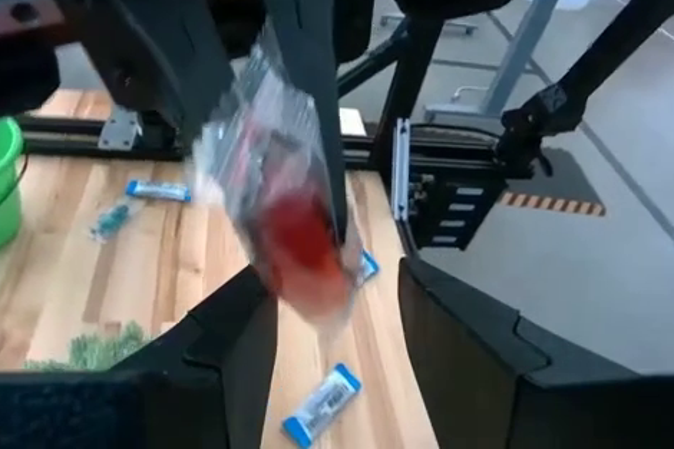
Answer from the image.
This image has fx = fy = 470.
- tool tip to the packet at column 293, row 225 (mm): 35
